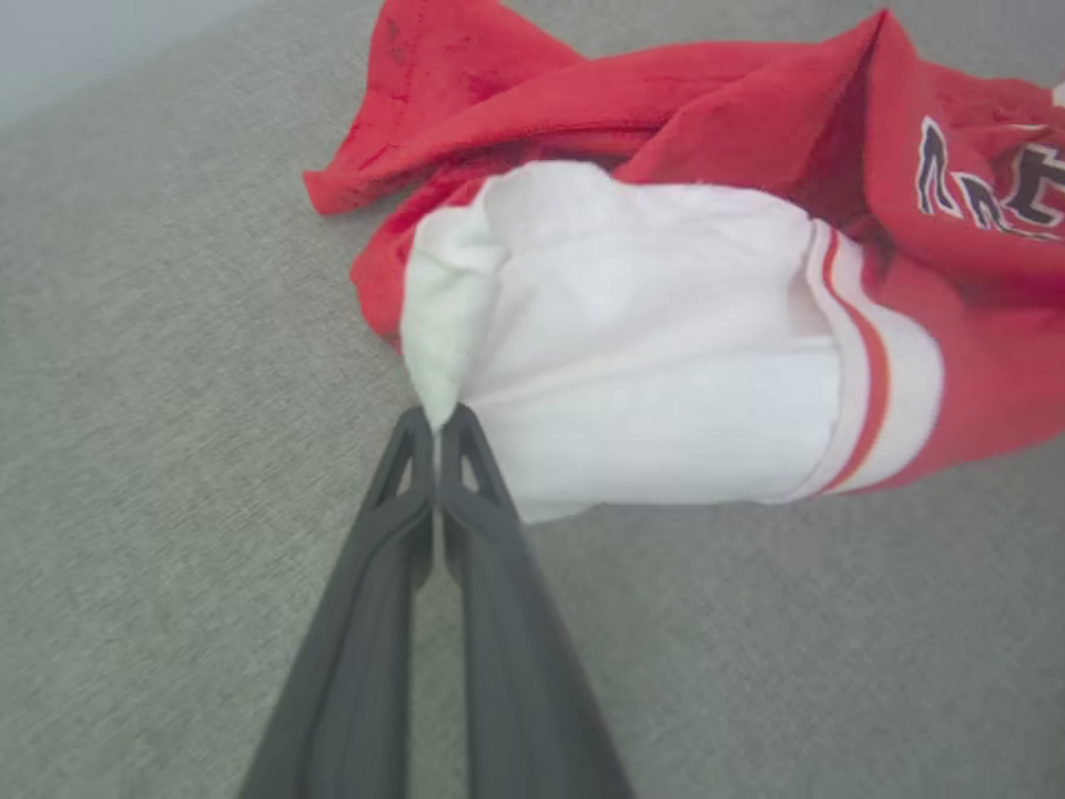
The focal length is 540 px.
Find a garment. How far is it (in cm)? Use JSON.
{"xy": [986, 186], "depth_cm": 16.7}
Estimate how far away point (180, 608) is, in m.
0.154
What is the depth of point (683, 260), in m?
0.127
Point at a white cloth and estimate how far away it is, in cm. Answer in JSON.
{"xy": [612, 317], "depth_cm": 11.4}
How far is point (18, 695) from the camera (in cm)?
14.6
